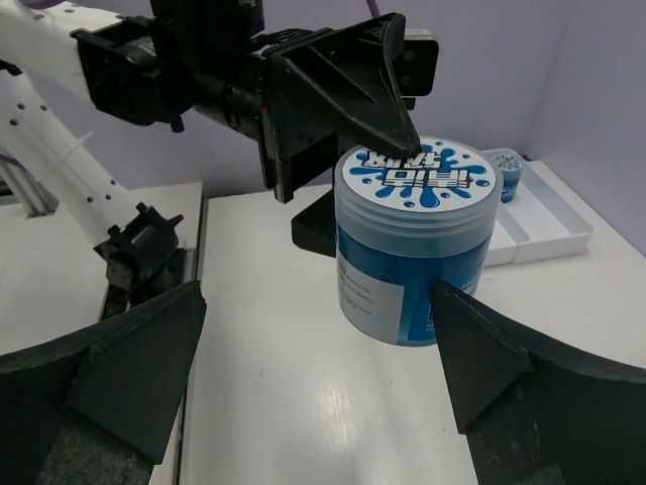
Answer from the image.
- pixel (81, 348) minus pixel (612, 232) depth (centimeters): -58.4
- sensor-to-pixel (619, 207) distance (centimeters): 66.2
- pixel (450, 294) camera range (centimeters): 12.6
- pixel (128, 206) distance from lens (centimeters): 47.8
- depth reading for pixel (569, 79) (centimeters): 72.9
